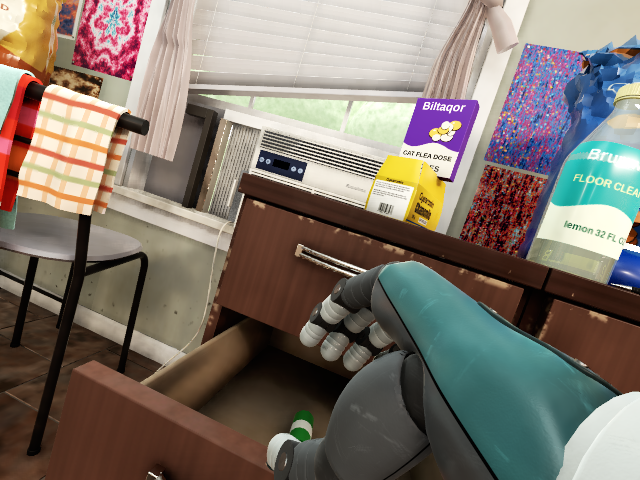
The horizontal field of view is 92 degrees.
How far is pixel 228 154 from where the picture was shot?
3.717 feet

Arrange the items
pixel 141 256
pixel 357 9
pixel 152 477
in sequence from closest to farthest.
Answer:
pixel 152 477 < pixel 141 256 < pixel 357 9

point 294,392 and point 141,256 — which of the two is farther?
point 141,256

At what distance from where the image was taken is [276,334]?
67.5 centimetres

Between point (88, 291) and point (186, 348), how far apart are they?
0.474m

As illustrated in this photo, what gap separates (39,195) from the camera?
589 mm

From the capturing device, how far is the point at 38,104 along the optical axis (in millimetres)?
603

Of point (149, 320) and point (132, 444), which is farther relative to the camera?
point (149, 320)

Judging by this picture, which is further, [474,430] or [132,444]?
[132,444]

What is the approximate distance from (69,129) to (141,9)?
0.858 meters

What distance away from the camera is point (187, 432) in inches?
8.32

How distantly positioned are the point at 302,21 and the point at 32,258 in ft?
3.762

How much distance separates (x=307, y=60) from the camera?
3.395 feet

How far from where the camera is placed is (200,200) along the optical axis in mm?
1125

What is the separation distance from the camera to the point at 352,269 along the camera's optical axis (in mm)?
354

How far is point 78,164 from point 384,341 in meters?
0.666

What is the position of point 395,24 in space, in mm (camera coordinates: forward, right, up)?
(968, 237, 678)

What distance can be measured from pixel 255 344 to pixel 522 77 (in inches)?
39.19

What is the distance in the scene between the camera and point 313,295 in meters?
0.392

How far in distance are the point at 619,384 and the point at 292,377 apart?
0.462m

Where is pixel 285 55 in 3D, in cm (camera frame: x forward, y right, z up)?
(104.5, -11.7, 62.7)

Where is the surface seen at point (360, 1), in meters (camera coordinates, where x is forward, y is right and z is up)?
(0.984, 0.129, 0.763)

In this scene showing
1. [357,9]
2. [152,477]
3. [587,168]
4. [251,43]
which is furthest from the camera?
[251,43]
